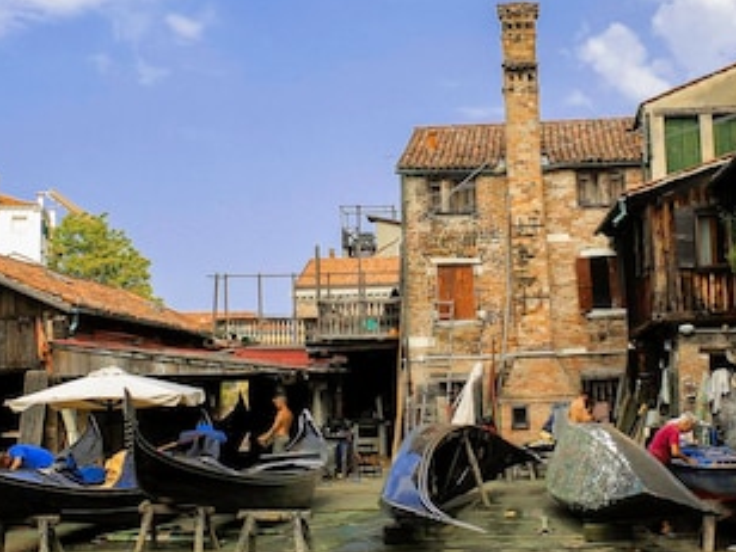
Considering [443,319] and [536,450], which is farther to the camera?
[443,319]

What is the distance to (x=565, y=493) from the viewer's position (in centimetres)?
1544

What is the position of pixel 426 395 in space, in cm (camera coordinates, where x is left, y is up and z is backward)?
(-143, -290, -3130)

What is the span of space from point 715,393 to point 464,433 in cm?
426

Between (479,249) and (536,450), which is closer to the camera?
(536,450)

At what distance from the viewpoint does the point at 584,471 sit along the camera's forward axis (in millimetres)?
14658

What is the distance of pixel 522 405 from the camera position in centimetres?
3193

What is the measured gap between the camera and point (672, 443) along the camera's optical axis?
15094 millimetres

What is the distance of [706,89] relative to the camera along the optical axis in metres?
27.2

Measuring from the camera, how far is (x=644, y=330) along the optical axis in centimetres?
2594

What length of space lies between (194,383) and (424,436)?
9639 mm

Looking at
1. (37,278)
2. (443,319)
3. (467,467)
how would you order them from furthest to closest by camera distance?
1. (443,319)
2. (37,278)
3. (467,467)

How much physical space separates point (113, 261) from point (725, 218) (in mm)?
33525

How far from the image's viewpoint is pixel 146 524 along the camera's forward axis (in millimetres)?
15443

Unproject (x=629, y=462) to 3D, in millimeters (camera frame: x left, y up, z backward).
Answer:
(-2863, -2039, -14003)

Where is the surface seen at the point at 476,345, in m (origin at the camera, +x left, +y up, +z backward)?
(-2.76, -1.76, -32.62)

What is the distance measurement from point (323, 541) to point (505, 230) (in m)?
18.0

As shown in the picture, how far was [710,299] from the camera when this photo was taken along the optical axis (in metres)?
23.8

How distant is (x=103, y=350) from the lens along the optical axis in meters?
23.9

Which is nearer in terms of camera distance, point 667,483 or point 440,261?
point 667,483

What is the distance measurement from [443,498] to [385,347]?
14930 mm

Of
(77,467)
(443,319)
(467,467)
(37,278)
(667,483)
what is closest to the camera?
(667,483)

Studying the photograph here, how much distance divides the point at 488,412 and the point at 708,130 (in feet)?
28.2
